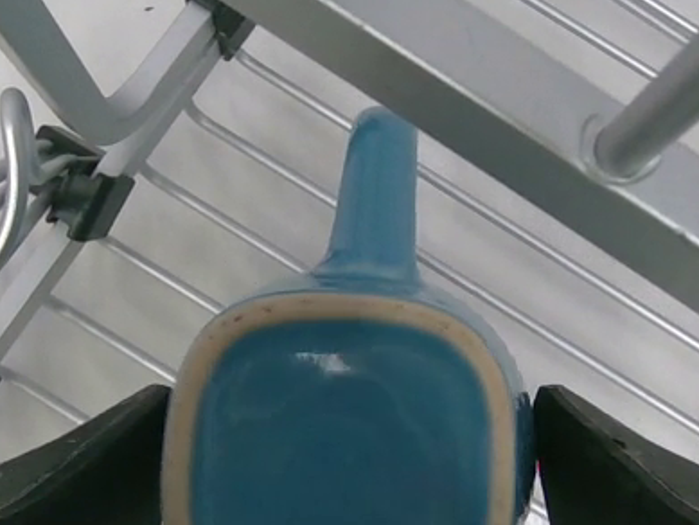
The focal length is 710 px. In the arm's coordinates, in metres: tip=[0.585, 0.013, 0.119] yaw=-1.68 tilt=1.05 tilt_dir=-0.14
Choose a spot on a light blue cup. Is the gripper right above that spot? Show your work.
Light blue cup: pixel (342, 488)
Where the gripper would land: (354, 400)
Error right in the picture: about -0.003 m
Error up in the picture: about -0.014 m
Picture right, in the arm's axes = (cos(yaw), sin(yaw)) = (cos(-1.68), sin(-1.68)) = (-0.109, -0.994)
Picture up, in the arm's axes = (-sin(yaw), cos(yaw)) = (0.994, -0.109)
Move = error right * picture right + error up * picture up = -0.003 * (-0.109, -0.994) + (-0.014) * (0.994, -0.109) = (-0.014, 0.005) m
Goal = tip + move = (0.585, 0.013) + (-0.014, 0.005) = (0.571, 0.018) m
Distance to move = sqrt((-0.014)^2 + 0.005^2) = 0.015 m
Lined up (within 0.02 m)? 0.015 < 0.02, so yes
